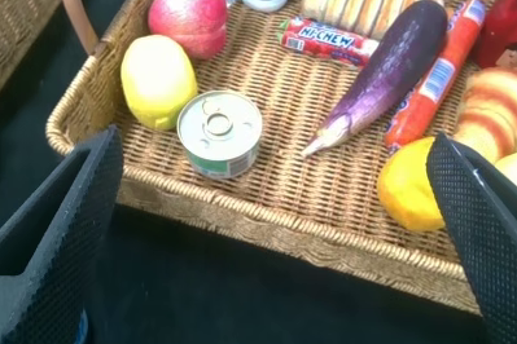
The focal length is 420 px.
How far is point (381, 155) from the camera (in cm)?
36.9
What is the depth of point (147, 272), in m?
0.32
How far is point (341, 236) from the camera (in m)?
0.27
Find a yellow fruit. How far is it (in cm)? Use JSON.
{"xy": [158, 78], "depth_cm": 33.4}
